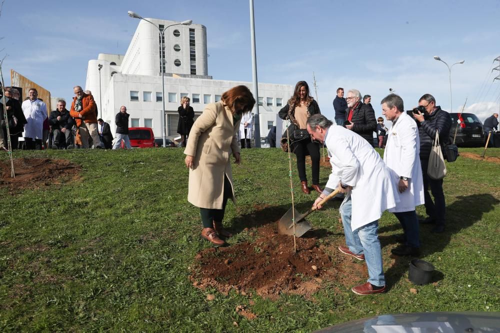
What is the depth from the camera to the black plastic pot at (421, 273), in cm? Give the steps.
Edges: (408, 271), (434, 271)
Real span across the view ≈ 29.1 cm
Apparent span = 434 − 408 = 26 px
Focal length ≈ 380 px
Distance = focal length × real span / apparent span = 380 × 29.1 / 26 = 425.3 cm
